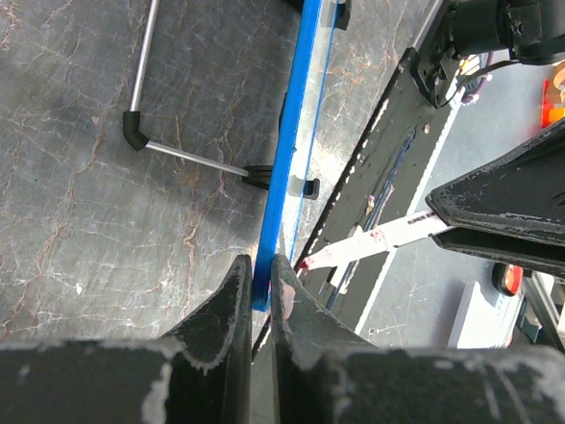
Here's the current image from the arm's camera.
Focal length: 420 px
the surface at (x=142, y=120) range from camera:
27.1 centimetres
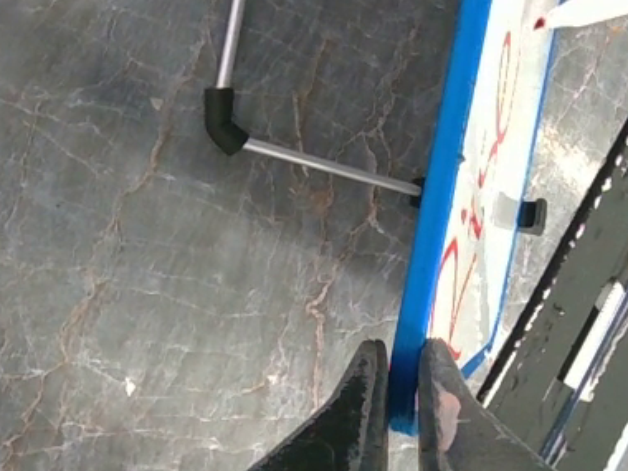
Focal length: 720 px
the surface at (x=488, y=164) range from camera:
17.8 centimetres
